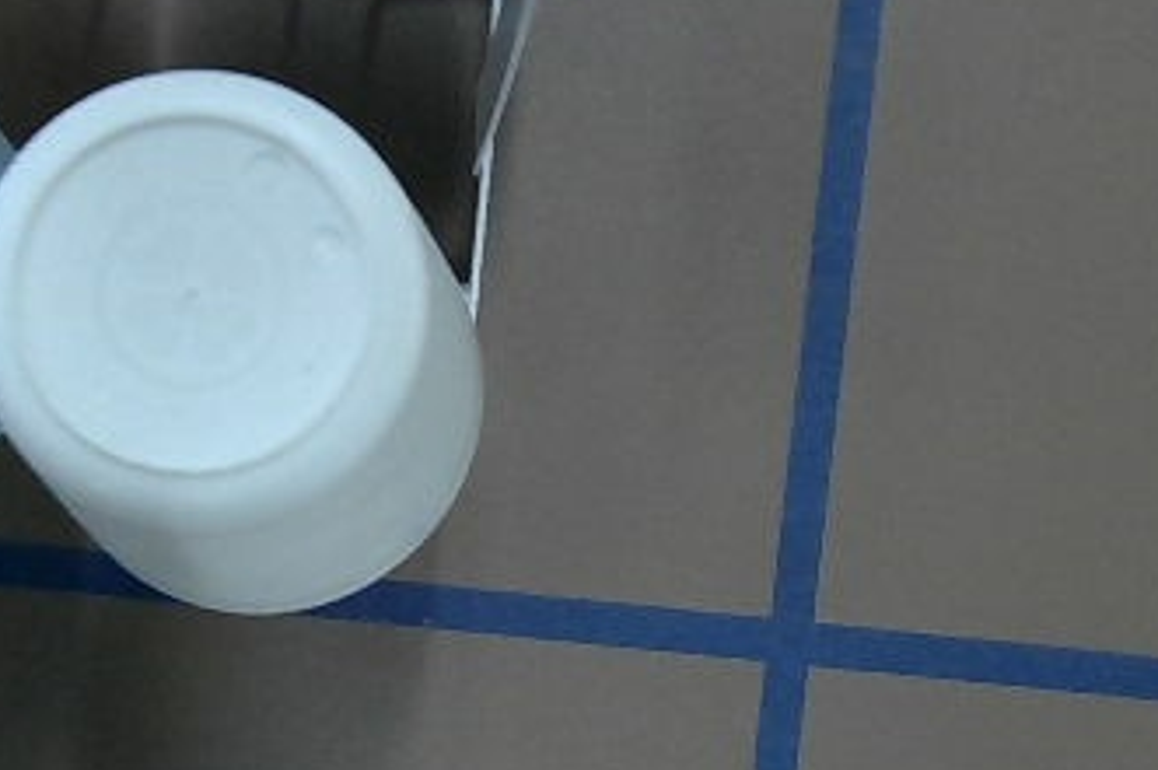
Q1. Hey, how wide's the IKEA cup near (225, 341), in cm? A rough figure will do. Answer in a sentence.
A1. Edge to edge, the IKEA cup near (225, 341) spans 6 cm.

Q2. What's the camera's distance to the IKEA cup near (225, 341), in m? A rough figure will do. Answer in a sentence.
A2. From where the picture was taken, the IKEA cup near (225, 341) is about 0.20 m away.

